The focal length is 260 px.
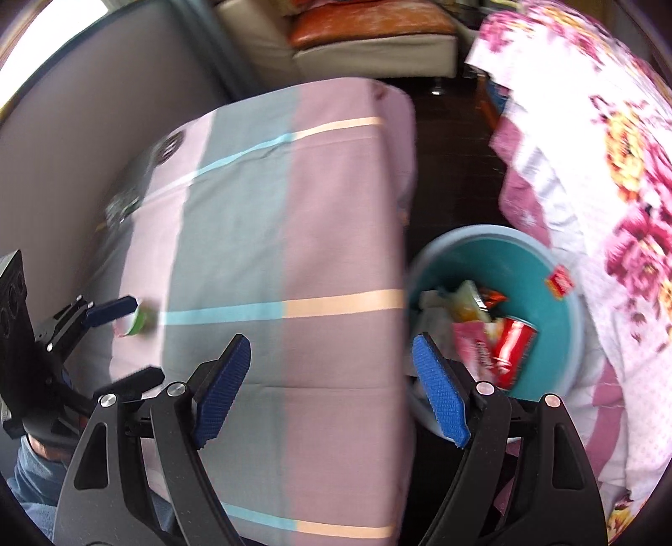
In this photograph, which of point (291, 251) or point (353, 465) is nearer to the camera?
point (353, 465)

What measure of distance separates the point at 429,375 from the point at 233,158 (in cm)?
33.0

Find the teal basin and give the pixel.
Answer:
[558,336]

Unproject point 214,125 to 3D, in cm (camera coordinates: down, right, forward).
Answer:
(-24.3, -19.5, 35.0)

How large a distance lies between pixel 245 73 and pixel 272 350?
106.6 centimetres

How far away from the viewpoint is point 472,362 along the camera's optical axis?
0.844 ft

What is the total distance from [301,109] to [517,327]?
0.410 m

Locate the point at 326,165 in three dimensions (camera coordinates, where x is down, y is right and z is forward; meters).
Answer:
(-0.110, -0.006, 0.254)

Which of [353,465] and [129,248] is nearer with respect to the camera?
[353,465]

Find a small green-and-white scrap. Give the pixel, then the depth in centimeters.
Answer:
(136,323), 23.8 centimeters

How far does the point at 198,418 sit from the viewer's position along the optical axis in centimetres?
6.3

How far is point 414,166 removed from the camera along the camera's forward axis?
452 mm

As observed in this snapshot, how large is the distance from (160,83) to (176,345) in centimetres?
89.5

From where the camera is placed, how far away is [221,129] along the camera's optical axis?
34.0cm

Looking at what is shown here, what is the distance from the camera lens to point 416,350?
114 millimetres

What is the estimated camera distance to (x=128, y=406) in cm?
6.2

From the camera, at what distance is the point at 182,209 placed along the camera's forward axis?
299mm

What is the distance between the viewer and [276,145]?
0.286 metres

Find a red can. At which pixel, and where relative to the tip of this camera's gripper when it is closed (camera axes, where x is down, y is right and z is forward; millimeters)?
[515, 348], offset (64, 237, 134)
